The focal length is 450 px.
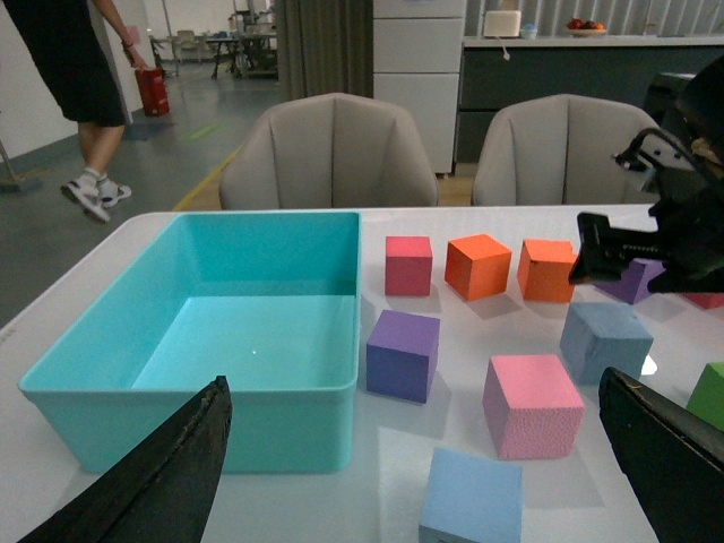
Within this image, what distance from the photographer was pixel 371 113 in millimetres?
1028

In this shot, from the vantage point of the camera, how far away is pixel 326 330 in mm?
534

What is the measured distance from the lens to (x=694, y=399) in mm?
398

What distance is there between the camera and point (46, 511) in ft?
1.127

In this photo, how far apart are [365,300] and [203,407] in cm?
51.0

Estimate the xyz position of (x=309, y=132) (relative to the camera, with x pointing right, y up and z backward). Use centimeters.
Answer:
(-12.1, 33.7, -104.6)

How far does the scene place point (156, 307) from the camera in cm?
51.2

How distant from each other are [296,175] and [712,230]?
0.866 m

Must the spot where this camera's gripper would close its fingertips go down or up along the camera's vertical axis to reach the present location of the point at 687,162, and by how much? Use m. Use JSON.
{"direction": "up", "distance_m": 0.111}

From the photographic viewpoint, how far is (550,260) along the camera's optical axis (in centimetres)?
54.9

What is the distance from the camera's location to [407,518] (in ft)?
1.094

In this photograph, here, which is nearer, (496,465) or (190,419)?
(190,419)

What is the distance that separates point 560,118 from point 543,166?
0.123m

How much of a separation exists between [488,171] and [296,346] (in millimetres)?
670

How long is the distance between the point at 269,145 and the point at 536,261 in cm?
70.2

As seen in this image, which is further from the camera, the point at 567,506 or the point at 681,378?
the point at 681,378

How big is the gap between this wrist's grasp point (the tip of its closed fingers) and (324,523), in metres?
0.283

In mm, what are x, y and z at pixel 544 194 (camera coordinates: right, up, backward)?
(433, 199, -1063)

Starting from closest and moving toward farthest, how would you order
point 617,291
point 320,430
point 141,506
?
1. point 141,506
2. point 320,430
3. point 617,291

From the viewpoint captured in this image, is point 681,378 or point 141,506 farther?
point 681,378

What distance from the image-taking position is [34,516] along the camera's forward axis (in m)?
0.341

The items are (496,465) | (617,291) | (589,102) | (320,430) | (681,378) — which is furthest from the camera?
(589,102)

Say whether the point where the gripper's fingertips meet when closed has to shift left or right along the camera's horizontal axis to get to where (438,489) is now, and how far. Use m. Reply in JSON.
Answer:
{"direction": "right", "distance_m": 0.040}

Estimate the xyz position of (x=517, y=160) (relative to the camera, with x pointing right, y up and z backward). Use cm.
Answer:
(35.9, 27.2, -103.5)

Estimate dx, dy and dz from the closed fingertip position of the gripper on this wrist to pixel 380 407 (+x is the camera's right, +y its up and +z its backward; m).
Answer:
(0.009, -0.102, -0.327)

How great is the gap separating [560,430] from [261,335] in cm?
32.9

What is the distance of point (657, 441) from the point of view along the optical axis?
0.266 ft
